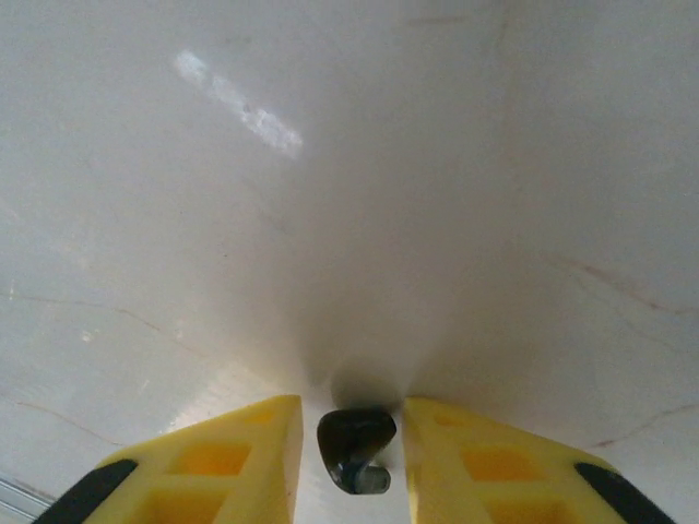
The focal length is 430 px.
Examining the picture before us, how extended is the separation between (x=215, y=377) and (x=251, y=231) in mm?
45

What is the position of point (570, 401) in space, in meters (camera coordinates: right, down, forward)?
(0.042, 0.026, 0.080)

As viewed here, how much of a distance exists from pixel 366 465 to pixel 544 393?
0.126 feet

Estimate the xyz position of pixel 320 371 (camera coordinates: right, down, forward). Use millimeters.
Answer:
(-6, 23, 91)

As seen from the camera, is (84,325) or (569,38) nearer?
(569,38)

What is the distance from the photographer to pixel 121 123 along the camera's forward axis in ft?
0.21

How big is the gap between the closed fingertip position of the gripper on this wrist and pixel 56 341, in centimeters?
7.7

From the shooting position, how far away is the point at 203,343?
0.09 m

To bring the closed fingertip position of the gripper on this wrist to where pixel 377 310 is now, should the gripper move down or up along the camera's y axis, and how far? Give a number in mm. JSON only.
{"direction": "up", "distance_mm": 25}

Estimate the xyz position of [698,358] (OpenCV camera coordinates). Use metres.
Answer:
(0.056, 0.016, 0.068)

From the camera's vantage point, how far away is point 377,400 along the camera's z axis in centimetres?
9.3

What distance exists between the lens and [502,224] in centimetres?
6.2

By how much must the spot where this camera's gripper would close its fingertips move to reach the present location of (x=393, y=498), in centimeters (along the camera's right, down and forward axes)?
(1.1, 3.1, 2.3)

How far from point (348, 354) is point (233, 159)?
43 mm

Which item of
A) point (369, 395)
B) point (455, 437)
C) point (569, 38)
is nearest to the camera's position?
point (569, 38)

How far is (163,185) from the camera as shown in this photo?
0.07m

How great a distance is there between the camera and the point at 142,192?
7.2 centimetres

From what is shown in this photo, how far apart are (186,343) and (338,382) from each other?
35 mm

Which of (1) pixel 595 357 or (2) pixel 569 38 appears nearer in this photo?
(2) pixel 569 38

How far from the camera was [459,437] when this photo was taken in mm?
71

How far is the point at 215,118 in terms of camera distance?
62 millimetres

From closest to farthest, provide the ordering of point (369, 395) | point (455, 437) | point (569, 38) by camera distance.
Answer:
point (569, 38) → point (455, 437) → point (369, 395)

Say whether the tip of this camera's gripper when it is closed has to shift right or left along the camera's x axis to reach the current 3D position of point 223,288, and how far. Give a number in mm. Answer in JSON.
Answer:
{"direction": "left", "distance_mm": 25}

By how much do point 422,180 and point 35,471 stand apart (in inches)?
7.63

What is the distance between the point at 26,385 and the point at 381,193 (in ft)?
0.41

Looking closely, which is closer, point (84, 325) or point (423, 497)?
point (423, 497)

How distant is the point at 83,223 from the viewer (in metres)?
0.08
